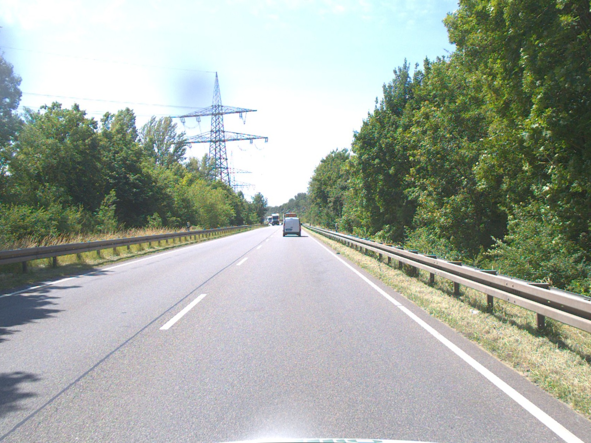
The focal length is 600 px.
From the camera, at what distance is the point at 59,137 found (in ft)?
138

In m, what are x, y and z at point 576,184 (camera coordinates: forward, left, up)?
(12.39, -5.88, 0.73)

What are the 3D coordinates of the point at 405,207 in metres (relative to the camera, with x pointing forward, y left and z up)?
(39.59, -7.31, 0.89)

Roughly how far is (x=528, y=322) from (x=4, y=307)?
8.42 m

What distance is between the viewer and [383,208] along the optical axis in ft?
154

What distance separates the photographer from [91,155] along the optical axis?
4648 centimetres

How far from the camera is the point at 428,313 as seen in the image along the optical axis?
10.0 m

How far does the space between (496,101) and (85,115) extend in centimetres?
3894

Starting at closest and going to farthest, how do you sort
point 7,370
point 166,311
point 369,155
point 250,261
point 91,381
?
1. point 91,381
2. point 7,370
3. point 166,311
4. point 250,261
5. point 369,155

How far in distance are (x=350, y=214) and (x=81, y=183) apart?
2883 cm

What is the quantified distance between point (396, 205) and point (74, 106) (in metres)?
26.1

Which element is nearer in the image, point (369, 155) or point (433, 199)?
point (433, 199)

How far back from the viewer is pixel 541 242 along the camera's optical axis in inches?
598

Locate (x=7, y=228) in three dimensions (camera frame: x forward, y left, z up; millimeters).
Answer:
(22985, 11000, -259)

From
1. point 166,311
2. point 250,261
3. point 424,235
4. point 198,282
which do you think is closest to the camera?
point 166,311

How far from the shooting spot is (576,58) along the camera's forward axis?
10869 millimetres

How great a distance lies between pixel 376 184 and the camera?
148ft

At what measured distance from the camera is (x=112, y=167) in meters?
51.0

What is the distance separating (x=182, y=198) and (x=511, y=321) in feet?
180

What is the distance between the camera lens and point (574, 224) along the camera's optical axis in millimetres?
14994

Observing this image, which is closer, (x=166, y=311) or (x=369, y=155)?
(x=166, y=311)

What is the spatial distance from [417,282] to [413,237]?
19444 millimetres

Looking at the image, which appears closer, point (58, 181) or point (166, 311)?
point (166, 311)
